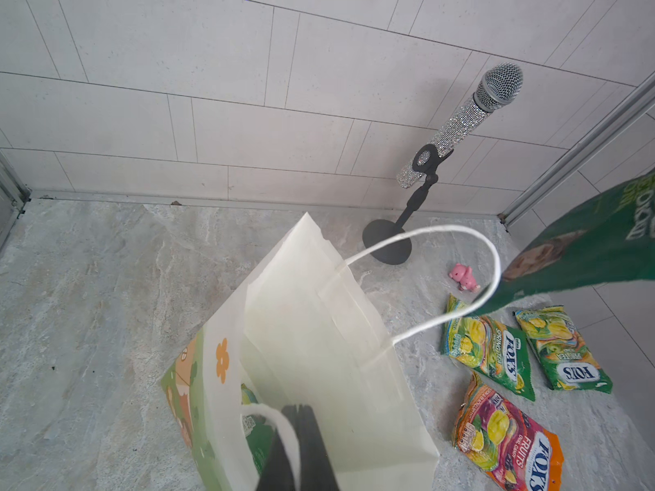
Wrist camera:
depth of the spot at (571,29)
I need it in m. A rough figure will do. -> The depth is 0.52 m.
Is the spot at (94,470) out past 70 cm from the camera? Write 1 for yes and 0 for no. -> 0
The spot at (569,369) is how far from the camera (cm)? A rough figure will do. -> The spot at (569,369) sits about 57 cm away.
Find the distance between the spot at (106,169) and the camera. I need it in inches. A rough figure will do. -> Estimated at 19 in.
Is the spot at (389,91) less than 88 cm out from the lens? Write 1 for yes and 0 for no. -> 1
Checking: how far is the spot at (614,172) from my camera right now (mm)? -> Its depth is about 673 mm.
